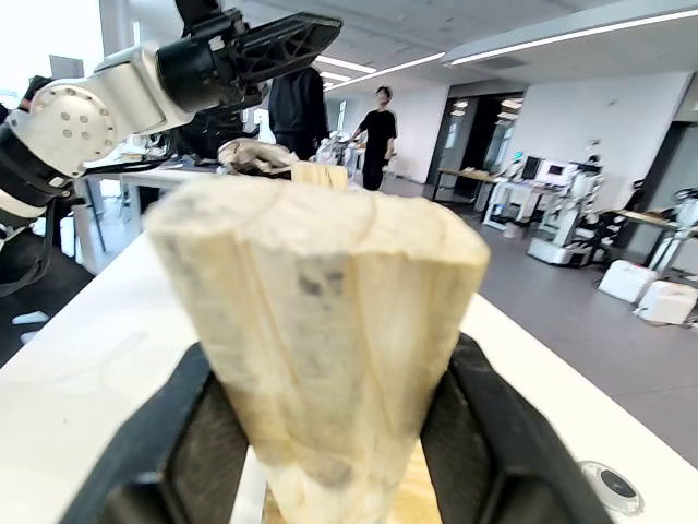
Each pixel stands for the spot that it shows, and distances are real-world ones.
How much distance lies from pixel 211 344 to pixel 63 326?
439 millimetres

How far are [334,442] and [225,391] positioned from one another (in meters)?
0.026

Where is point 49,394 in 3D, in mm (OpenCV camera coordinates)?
(-261, 91, 293)

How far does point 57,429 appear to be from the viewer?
264 millimetres

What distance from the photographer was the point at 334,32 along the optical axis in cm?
24.0

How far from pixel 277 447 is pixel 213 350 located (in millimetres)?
29

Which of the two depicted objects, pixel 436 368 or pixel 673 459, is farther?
pixel 673 459

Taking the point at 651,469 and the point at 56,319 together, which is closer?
the point at 651,469

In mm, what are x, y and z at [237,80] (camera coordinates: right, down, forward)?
(-80, -160, 251)

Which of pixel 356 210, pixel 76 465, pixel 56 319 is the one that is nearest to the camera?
pixel 356 210

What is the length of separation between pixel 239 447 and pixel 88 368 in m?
0.347

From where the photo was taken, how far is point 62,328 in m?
0.380

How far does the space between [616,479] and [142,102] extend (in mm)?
493

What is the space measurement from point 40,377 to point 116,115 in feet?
0.817

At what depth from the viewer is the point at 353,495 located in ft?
0.263

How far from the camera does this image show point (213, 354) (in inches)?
2.41

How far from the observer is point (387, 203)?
0.063 metres

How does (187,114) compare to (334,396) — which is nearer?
(334,396)

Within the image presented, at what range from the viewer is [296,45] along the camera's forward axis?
245 millimetres

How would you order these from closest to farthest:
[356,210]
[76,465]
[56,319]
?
[356,210]
[76,465]
[56,319]

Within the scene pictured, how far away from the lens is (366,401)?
0.066m

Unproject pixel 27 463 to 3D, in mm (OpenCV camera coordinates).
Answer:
(-230, 125, 236)

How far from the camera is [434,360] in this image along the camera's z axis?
63 mm
